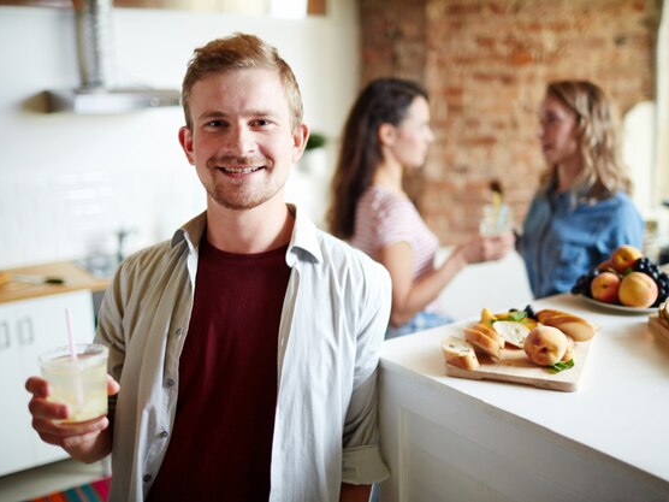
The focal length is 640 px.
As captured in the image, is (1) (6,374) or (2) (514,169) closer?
(1) (6,374)

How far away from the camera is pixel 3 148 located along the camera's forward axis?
3164 millimetres

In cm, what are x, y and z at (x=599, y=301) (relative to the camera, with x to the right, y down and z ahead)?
(66, 13, 159)

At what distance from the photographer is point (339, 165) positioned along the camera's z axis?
2371 millimetres

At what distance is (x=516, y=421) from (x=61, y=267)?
2.77 metres

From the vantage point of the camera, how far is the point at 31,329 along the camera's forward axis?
279 cm

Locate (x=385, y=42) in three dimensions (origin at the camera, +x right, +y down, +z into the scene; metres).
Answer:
(0.32, -1.29, 3.95)

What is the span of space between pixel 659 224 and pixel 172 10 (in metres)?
2.72

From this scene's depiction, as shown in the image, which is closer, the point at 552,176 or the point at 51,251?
the point at 552,176

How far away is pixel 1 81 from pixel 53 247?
2.82 ft

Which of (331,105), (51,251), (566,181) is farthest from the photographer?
(331,105)

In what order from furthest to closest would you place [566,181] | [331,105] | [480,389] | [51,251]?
[331,105] → [51,251] → [566,181] → [480,389]

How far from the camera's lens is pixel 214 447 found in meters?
1.26

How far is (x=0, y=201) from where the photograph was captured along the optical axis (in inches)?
126

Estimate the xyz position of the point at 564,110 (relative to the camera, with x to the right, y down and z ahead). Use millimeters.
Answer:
(854, -522, 2361)

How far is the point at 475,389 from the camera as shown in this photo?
3.76ft

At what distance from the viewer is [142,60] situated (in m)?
3.49

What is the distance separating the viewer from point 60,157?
130 inches

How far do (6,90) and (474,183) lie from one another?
259cm

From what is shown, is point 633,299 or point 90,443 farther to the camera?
point 633,299

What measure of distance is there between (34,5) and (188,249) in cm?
242

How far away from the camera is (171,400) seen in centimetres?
127

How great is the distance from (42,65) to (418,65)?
205 cm
